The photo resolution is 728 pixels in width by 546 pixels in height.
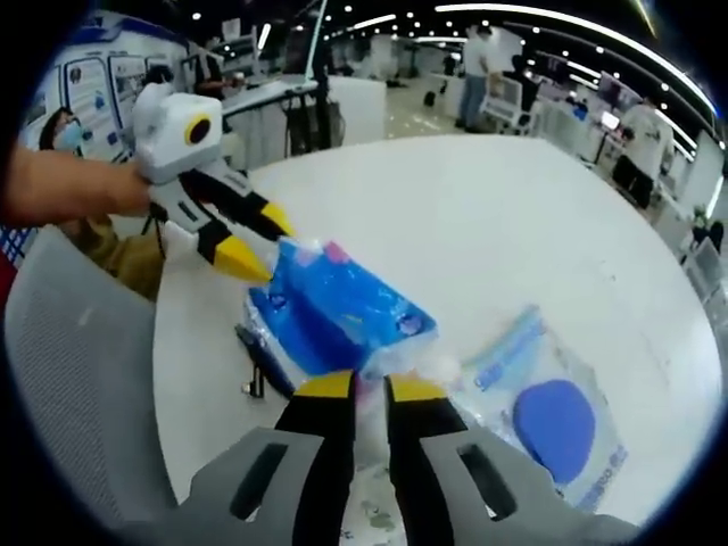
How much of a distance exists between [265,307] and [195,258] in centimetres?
17.0

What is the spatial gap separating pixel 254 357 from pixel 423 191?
0.310 m

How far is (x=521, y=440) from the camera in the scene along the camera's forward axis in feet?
0.400

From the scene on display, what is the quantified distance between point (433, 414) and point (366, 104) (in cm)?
198.1

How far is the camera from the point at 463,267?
244 mm

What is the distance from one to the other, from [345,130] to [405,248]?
178.1cm

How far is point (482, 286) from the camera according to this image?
22.7 cm

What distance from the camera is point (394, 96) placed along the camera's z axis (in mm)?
4222

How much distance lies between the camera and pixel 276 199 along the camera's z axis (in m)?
0.335

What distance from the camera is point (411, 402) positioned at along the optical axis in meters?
0.079

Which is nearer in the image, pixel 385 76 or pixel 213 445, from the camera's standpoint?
pixel 213 445

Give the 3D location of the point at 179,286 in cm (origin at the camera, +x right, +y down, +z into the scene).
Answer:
(-23.2, 2.1, 22.9)

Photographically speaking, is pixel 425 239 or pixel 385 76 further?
pixel 385 76

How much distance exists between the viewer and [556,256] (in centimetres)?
25.6

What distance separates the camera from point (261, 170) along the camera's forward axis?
41.4 cm

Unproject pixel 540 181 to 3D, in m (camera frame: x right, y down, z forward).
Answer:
(0.377, -0.191, 0.405)

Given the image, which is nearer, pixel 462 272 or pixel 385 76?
pixel 462 272
